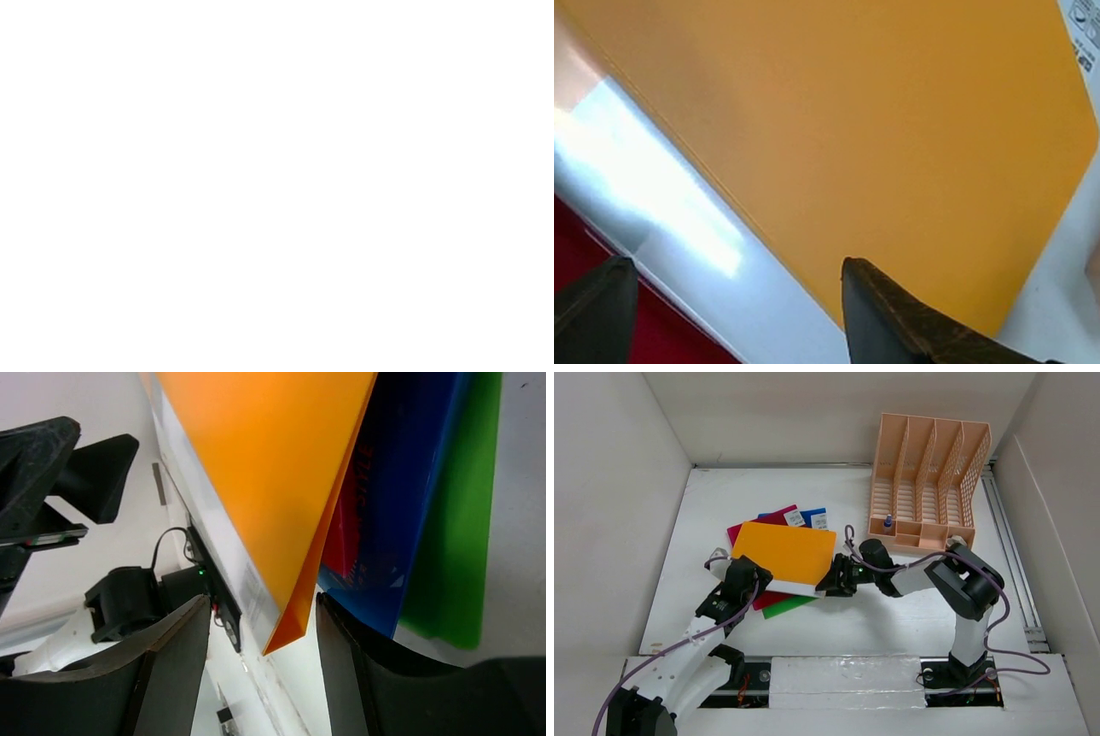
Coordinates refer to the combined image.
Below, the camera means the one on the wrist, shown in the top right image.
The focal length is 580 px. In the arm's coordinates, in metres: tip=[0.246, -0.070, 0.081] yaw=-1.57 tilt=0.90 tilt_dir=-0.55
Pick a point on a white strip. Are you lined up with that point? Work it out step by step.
White strip: pixel (682, 226)
Spot straight below the gripper: (667, 238)
Offset right in the image ≈ 0.006 m
Offset up in the image ≈ 0.003 m
Image right, in the arm's axes = (cos(yaw), sin(yaw)) = (cos(-1.57), sin(-1.57)) = (0.001, -1.000)
Image up, in the arm's axes = (-sin(yaw), cos(yaw)) = (1.000, 0.001)
Move = offset right × image right + offset up × image up = 0.006 × (0.001, -1.000) + 0.003 × (1.000, 0.001) = (0.003, -0.006) m
Target = tip + move = (0.246, -0.070) + (0.003, -0.006) = (0.249, -0.076) m
Distance to move = √(0.003² + (-0.006)²) = 0.007 m
Lined up (within 0.02 m)? 0.007 < 0.02, so yes
